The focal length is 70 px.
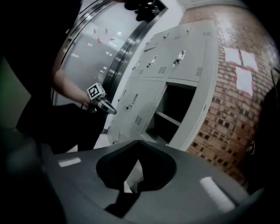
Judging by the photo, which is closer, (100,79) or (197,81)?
(197,81)

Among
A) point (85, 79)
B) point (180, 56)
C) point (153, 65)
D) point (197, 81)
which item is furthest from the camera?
point (85, 79)

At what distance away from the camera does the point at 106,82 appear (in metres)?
0.892

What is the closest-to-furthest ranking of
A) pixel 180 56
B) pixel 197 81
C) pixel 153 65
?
pixel 197 81
pixel 180 56
pixel 153 65

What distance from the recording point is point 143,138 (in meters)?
0.445

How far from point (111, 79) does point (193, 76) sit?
3.299 feet

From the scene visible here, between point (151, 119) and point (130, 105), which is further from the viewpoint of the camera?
point (130, 105)

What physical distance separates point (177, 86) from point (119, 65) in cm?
92.0

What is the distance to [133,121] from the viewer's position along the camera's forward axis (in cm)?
57.8

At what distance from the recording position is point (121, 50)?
0.810 metres

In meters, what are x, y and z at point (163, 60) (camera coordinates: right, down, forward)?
(0.206, -0.458, 0.492)

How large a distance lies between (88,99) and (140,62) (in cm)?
81.3

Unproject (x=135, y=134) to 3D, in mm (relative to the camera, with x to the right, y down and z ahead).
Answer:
(-38, 193, 520)

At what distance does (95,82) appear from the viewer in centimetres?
82.9

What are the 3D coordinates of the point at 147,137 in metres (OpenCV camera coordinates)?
(0.057, 0.199, 0.480)

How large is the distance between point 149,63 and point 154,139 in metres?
0.727

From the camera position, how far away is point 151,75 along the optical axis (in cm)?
55.0

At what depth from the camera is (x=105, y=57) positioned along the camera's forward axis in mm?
754

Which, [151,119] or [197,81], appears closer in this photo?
[197,81]

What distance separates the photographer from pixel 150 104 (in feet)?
1.597

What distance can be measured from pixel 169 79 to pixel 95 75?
0.991 m

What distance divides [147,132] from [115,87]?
0.708 meters

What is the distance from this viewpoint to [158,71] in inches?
19.90
